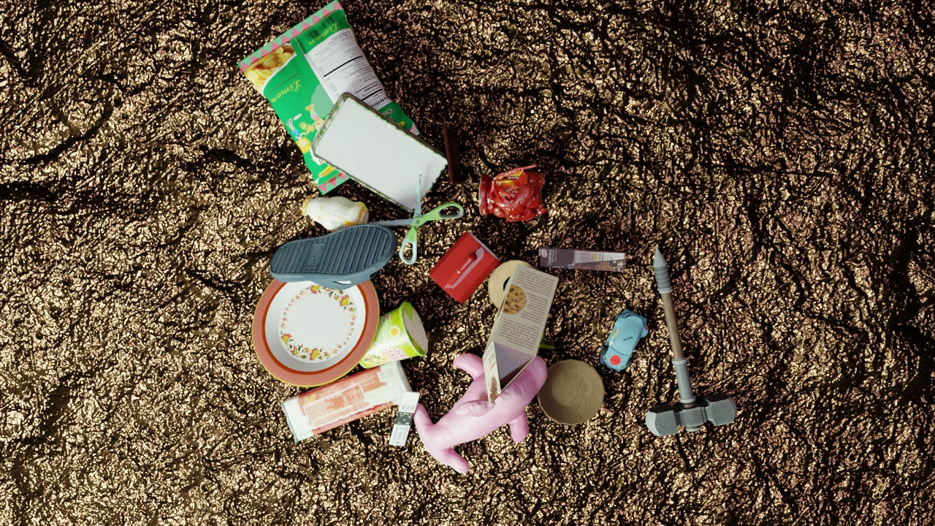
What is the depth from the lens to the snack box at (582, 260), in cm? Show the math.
Opposite edges: (539, 257), (625, 262)
Real size across the view ≈ 14.6 cm
Size in the image = √((625 − 539)² + (262 − 257)²) = 86 px
Focal length ≈ 670 px
Depth = focal length × real size ÷ size in the image = 670 × 14.6 ÷ 86 = 113.7 cm
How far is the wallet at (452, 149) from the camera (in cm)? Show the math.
Opposite edges: (447, 124), (456, 183)
Real size across the view ≈ 9.9 cm
Size in the image = √((456 − 447)² + (183 − 124)²) = 60 px
Depth = focal length × real size ÷ size in the image = 670 × 9.9 ÷ 60 = 110.5 cm
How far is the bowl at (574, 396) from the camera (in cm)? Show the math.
Opposite edges: (537, 393), (604, 393)
Real size across the view ≈ 11.8 cm
Size in the image = 604 − 537 = 67 px
Depth = focal length × real size ÷ size in the image = 670 × 11.8 ÷ 67 = 118.0 cm
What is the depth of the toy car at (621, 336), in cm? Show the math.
Opposite edges: (637, 313), (611, 369)
Real size across the view ≈ 10.6 cm
Size in the image = √((637 − 611)² + (369 − 313)²) = 62 px
Depth = focal length × real size ÷ size in the image = 670 × 10.6 ÷ 62 = 114.5 cm
